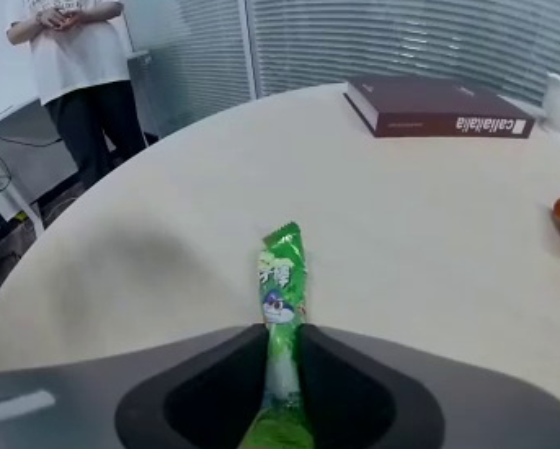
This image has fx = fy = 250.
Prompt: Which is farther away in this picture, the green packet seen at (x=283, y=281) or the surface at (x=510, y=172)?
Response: Looks like the surface at (x=510, y=172).

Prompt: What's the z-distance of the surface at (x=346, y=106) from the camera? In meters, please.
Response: Approximately 0.317 m.

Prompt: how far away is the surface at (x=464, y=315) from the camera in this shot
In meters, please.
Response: Maybe 0.110 m.

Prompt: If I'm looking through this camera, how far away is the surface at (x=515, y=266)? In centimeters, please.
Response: The camera is 12.2 cm from the surface at (x=515, y=266).

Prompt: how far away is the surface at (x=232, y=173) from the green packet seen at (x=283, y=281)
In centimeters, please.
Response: ~13.4 cm

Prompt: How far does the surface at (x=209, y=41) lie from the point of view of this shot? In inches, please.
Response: The camera is 35.8 in from the surface at (x=209, y=41).

